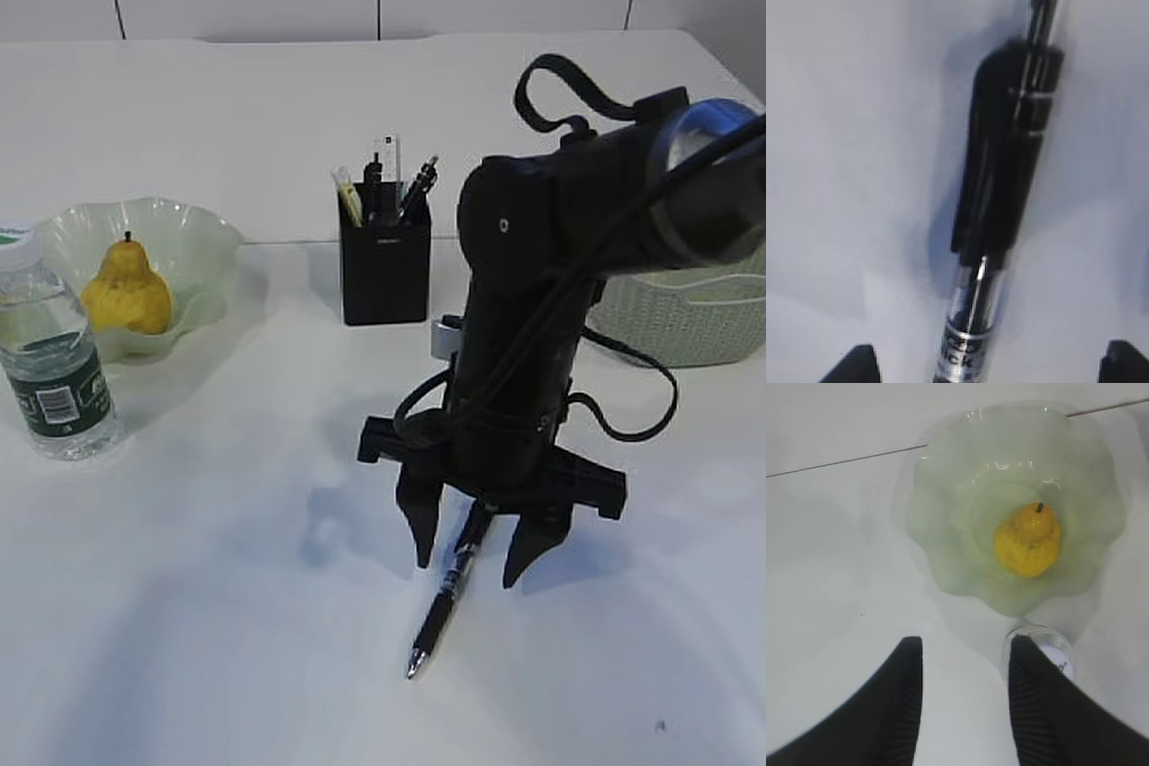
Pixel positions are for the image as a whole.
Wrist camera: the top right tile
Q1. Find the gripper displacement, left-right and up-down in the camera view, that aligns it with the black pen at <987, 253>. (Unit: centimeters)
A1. right 0.1; up 2.0

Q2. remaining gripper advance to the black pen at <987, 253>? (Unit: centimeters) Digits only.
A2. 1.1

